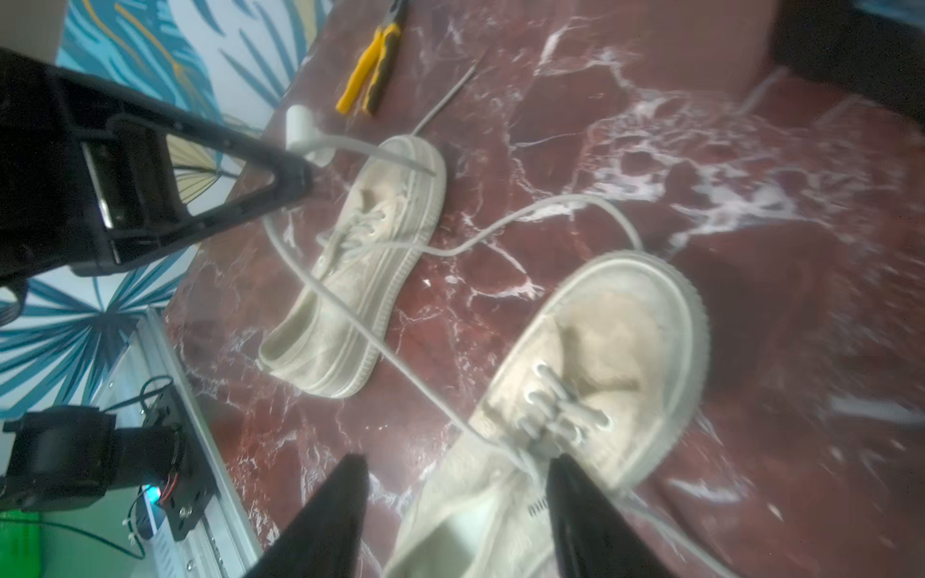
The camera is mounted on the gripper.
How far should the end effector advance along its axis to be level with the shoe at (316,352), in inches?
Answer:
6.1 inches
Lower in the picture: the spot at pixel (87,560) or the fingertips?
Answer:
the spot at pixel (87,560)
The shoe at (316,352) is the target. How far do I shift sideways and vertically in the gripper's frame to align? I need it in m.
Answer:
left 0.116 metres; down 0.079 metres
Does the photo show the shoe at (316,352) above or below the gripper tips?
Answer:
above
